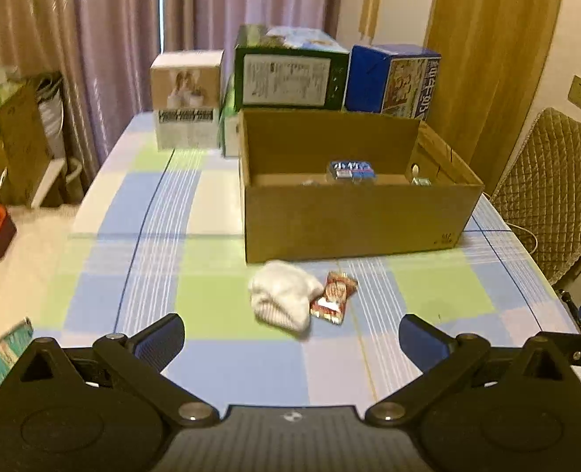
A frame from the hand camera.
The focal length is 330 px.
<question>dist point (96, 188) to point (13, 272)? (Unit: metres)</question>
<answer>I get 0.486 metres.</answer>
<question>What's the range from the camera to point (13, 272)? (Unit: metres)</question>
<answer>Close to 0.674 metres.</answer>
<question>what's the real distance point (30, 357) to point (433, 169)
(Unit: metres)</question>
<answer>It comes to 0.590 metres.</answer>
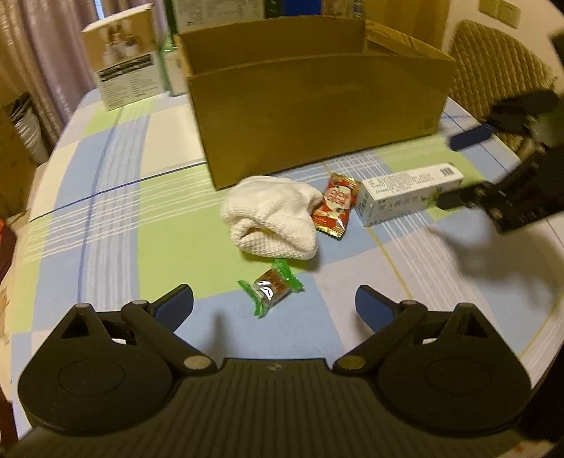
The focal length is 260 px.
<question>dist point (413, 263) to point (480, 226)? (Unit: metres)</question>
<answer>I get 0.118 metres.</answer>
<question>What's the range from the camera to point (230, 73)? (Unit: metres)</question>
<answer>Close to 0.177 metres.</answer>
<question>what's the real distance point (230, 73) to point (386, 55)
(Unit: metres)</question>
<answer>It comes to 0.155 metres.</answer>
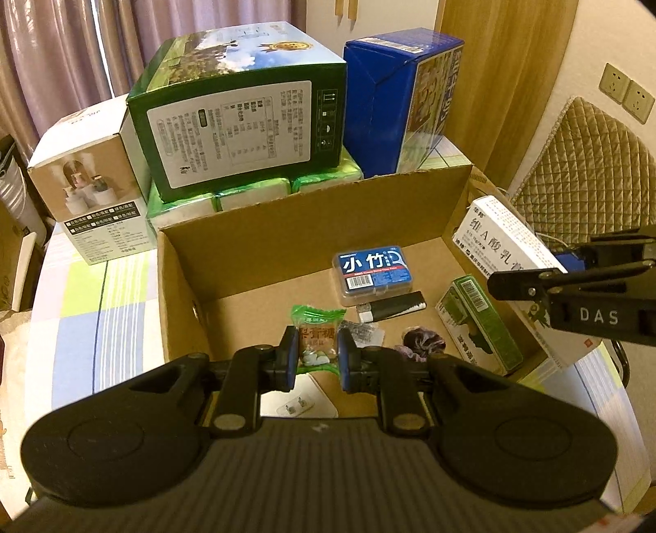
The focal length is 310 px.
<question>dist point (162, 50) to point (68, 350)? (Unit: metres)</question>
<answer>I get 0.407 metres.</answer>
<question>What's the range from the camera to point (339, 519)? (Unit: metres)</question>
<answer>Close to 0.036 metres.</answer>
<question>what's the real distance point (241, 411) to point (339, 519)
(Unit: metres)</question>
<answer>It comes to 0.036 metres.</answer>
